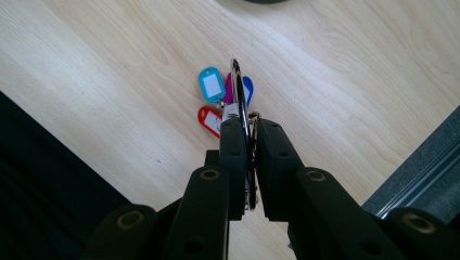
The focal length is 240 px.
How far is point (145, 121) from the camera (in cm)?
25.0
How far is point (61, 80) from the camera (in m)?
0.24
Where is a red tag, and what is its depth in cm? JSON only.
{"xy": [209, 116], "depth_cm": 23.7}
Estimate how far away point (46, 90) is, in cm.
23.6
